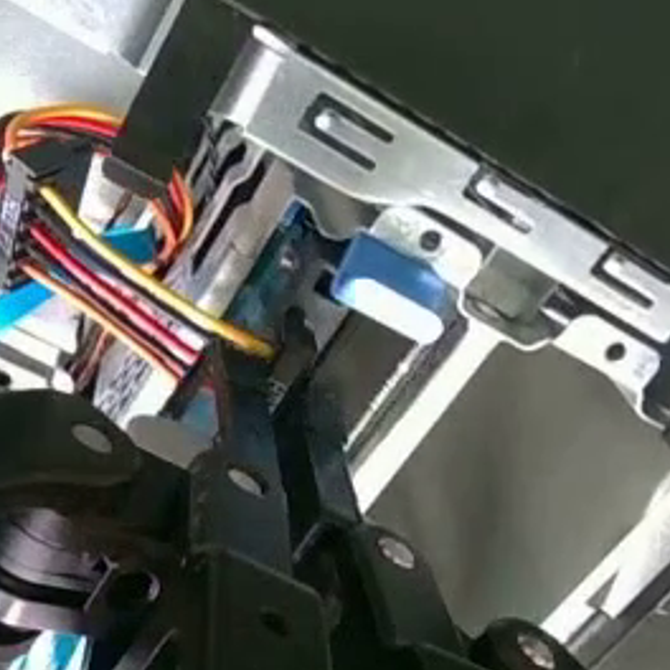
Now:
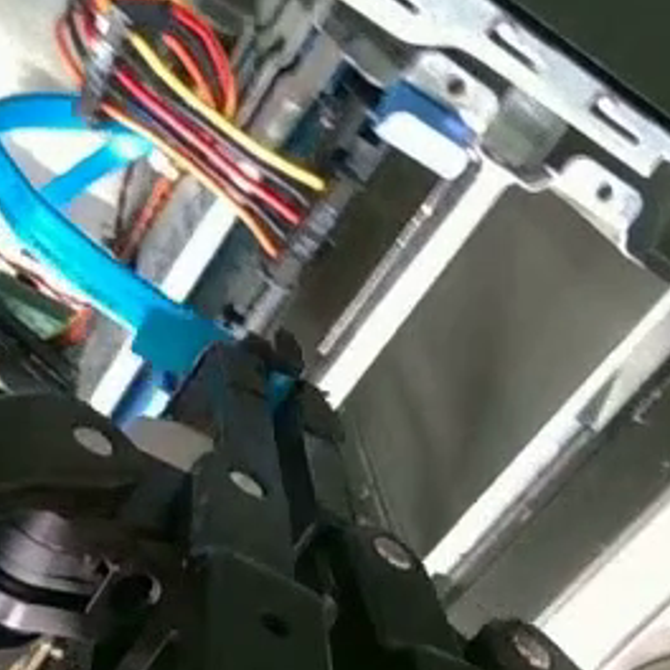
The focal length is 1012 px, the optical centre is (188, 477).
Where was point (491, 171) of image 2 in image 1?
[477, 331]
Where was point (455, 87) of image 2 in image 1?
[429, 239]
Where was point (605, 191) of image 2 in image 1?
[615, 350]
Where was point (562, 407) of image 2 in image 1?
[570, 589]
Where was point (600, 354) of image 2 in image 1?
[616, 533]
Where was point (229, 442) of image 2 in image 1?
on the gripper
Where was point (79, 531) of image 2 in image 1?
on the gripper
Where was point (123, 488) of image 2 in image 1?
on the gripper
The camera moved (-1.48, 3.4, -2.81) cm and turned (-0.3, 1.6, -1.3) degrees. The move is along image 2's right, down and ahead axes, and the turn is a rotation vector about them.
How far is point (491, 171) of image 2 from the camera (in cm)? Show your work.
Match in image 1: (477, 331)
Lens distortion: small
With the camera's turn undone = (477, 331) rotated by (0.3, -1.6, 1.3) degrees = (450, 333)
Shift in y = 333 − 171 = 162 px
Pixels from centre = 333 − 477 = -144 px
Depth = (focal length × move down − pixels from centre × move ahead) ÷ shift = (1012 × 3.4 − (-144) × (-2.81)) ÷ 162 = (3440.8 − 404.64) ÷ 162 = 3036.16 ÷ 162 = 18.7 cm
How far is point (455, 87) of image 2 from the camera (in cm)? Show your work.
Match in image 1: (429, 239)
Lens distortion: small
With the camera's turn undone = (429, 239) rotated by (0.3, -1.6, 1.3) degrees = (405, 240)
Shift in y = 240 − 87 = 153 px
Pixels from centre = 240 − 477 = -237 px
Depth = (focal length × move down − pixels from centre × move ahead) ÷ shift = (1012 × 3.4 − (-237) × (-2.81)) ÷ 153 = (3440.8 − 665.97) ÷ 153 = 2774.83 ÷ 153 = 18.1 cm
